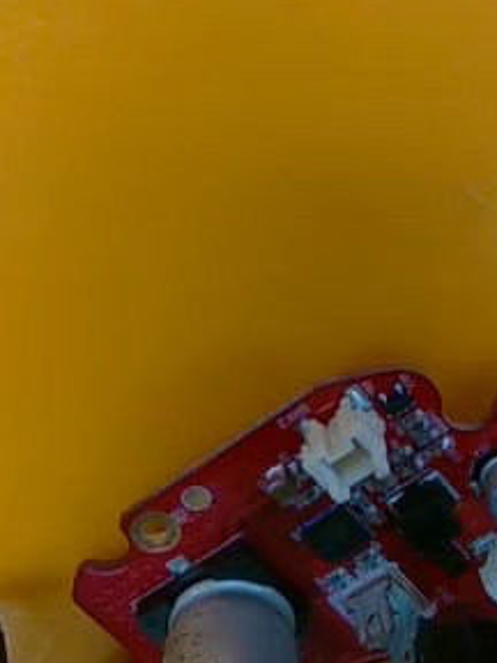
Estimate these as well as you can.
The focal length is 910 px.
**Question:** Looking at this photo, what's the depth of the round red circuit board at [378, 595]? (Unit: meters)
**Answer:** 0.113 meters.

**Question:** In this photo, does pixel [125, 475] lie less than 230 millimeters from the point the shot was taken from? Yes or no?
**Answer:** Yes.

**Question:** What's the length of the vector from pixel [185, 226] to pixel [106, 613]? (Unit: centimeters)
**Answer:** 4.9 centimeters.

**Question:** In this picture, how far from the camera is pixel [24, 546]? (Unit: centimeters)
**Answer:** 11.6 centimeters.

